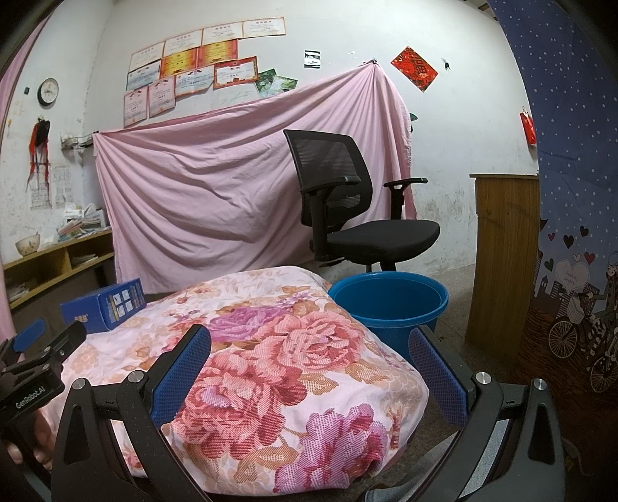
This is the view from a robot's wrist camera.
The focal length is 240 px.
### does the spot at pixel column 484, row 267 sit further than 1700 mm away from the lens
no

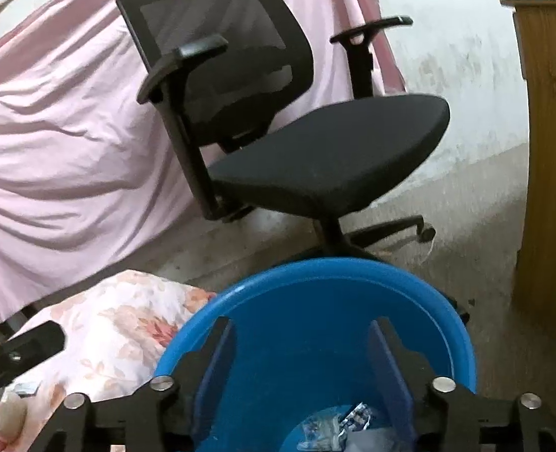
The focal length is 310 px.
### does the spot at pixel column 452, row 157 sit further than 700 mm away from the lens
yes

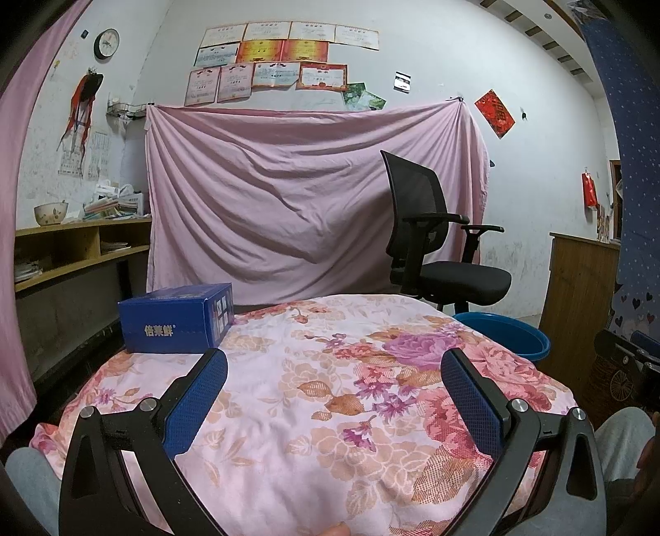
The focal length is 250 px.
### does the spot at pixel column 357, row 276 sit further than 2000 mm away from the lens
no

